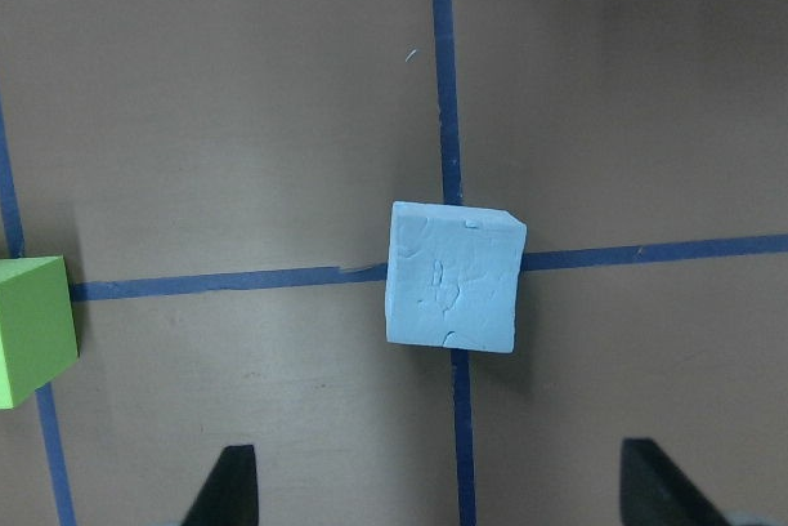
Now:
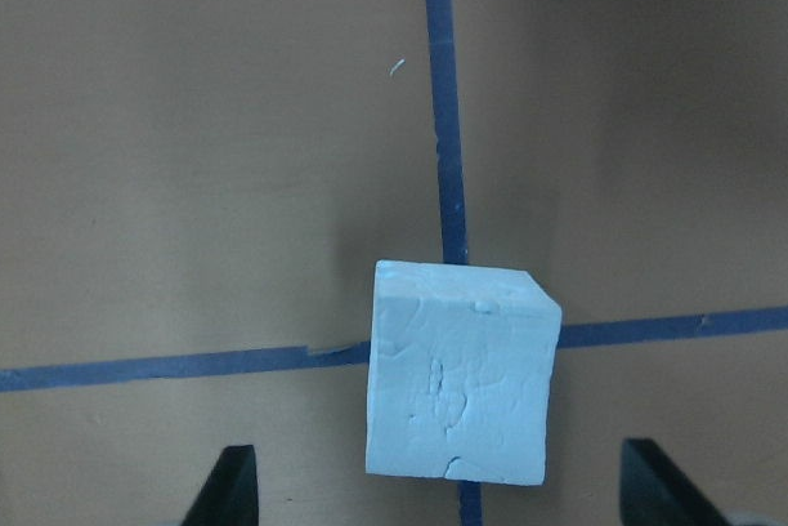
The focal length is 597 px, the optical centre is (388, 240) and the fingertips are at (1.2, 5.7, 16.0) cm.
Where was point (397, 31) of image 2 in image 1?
[411, 28]
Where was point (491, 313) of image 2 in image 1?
[477, 228]
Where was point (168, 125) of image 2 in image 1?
[239, 97]
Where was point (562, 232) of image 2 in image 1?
[533, 182]
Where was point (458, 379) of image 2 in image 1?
[453, 275]
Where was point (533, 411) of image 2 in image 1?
[506, 299]
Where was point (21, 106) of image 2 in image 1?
[131, 82]
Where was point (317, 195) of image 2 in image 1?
[348, 151]
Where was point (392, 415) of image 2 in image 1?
[406, 300]
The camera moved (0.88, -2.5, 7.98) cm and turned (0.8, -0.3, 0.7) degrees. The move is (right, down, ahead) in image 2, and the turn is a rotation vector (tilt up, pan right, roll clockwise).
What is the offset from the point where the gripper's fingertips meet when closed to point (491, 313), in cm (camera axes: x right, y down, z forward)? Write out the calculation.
Match in image 1: (477, 228)
Lens distortion: small
Without the rotation = (477, 228) rotated by (-0.8, 0.3, -0.7) degrees = (480, 235)
Shift in y = 235 − 313 = -78 px
Pixels from centre = 235 − 240 = -5 px
Depth = (focal length × move down − pixels from centre × move ahead) / shift = (597 × (-2.5) − (-5) × 7.98) / (-78) = (-1492.5 − (-39.9)) / (-78) = -1452.6 / (-78) = 18.6 cm
Right of the camera = (x − centre x) × depth / focal length = (491 − 388) × 18.6 / 597 = 3.2 cm
Down from the camera = (y − centre y) × depth / focal length = (313 − 240) × 18.6 / 597 = 2.3 cm
Offset = (right, down, depth) − fingertips = (3.2, 2.3, 18.6) − (1.2, 5.7, 16.0) = (2.0, -3.4, 2.6) cm
Between the fingers? no
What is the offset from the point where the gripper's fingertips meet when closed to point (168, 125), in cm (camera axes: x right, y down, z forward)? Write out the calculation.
Match in image 1: (239, 97)
Lens distortion: small
Without the rotation = (239, 97) rotated by (-0.8, 0.3, -0.7) degrees = (241, 108)
Shift in x = 241 − 168 = 73 px
Pixels from centre = 241 − 388 = -147 px
Depth = (focal length × move right − pixels from centre × move ahead) / shift = (597 × 0.88 − (-147) × 7.98) / 73 = (525.36 − (-1173.06)) / 73 = 1698.42 / 73 = 23.3 cm
Right of the camera = (x − centre x) × depth / focal length = (168 − 388) × 23.3 / 597 = -8.6 cm
Down from the camera = (y − centre y) × depth / focal length = (125 − 240) × 23.3 / 597 = -4.5 cm
Offset = (right, down, depth) − fingertips = (-8.6, -4.5, 23.3) − (1.2, 5.7, 16.0) = (-9.8, -10.2, 7.3) cm
Between the fingers? no
